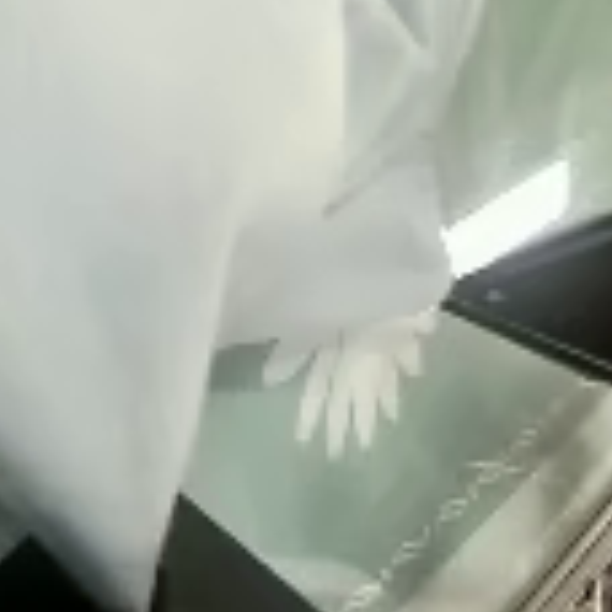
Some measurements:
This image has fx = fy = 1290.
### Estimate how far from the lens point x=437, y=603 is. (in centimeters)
49.0 centimeters

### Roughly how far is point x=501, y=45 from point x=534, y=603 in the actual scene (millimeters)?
239 millimeters

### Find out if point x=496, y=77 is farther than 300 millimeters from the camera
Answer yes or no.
yes

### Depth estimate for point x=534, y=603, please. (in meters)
0.567 meters

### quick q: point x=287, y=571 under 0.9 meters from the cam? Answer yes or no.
yes

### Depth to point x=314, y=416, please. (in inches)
15.8 inches

